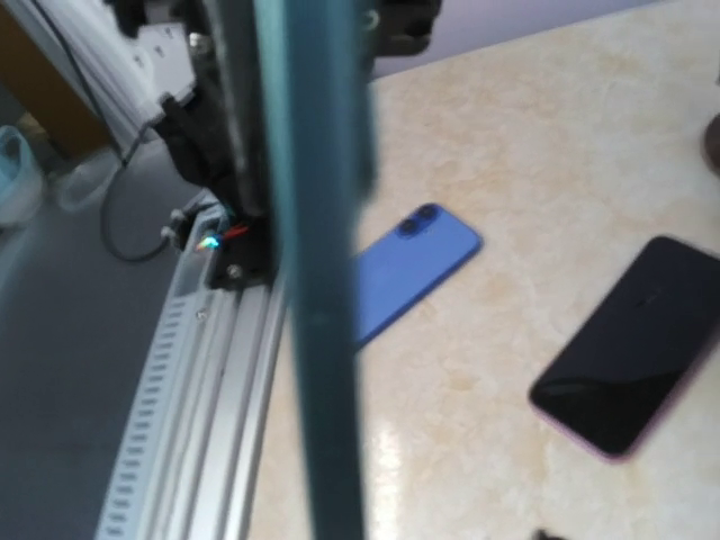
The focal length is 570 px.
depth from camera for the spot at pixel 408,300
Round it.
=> 41 cm
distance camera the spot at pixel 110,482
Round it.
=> 42 cm
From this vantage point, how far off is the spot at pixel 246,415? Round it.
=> 42 cm
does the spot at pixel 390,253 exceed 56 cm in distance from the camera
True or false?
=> false
